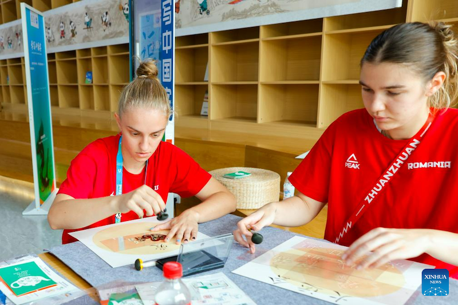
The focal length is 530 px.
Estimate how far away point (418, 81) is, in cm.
150.5
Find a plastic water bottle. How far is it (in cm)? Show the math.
Pixel: (172, 286)
Edges: (172, 304), (173, 261)
Size in the image = √((173 - 172)² + (304 - 261)²) = 43 px
Physical size ≈ 9.9 cm
Distance = focal length × physical size / size in the image = 530 × 9.9 / 43 = 122.0 cm
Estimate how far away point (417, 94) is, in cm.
151.3
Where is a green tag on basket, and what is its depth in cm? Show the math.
Pixel: (237, 175)
Edges: (222, 176), (251, 174)
Size in the image = √((251 - 222)² + (176 - 174)²) = 29 px
Physical size ≈ 14.6 cm
Distance = focal length × physical size / size in the image = 530 × 14.6 / 29 = 266.8 cm
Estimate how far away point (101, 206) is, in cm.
166.6
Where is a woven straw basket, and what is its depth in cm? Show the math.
Pixel: (251, 186)
Edges: (209, 172), (279, 193)
Size in the image = √((279 - 209)² + (193 - 172)²) = 73 px
Physical size ≈ 36.4 cm
Distance = focal length × physical size / size in the image = 530 × 36.4 / 73 = 264.3 cm
